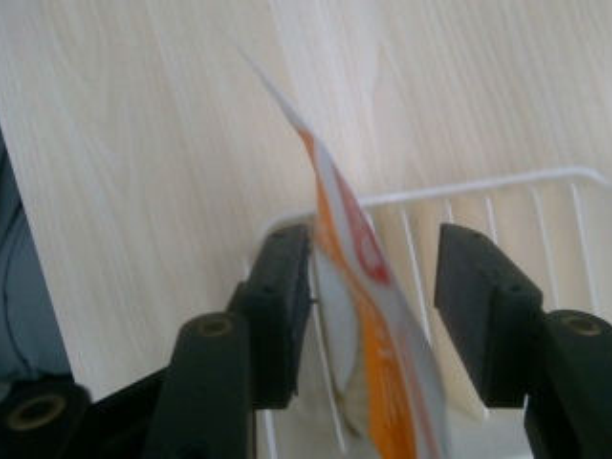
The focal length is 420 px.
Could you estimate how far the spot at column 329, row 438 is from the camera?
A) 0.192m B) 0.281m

B)

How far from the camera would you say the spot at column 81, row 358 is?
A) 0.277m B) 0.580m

A)

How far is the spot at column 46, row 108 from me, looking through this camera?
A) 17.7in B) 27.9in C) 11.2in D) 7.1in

C)

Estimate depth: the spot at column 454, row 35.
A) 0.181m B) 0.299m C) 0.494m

B)

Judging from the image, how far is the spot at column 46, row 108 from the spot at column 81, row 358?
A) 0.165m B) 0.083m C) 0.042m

A)

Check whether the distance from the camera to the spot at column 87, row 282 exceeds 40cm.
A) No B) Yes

A)

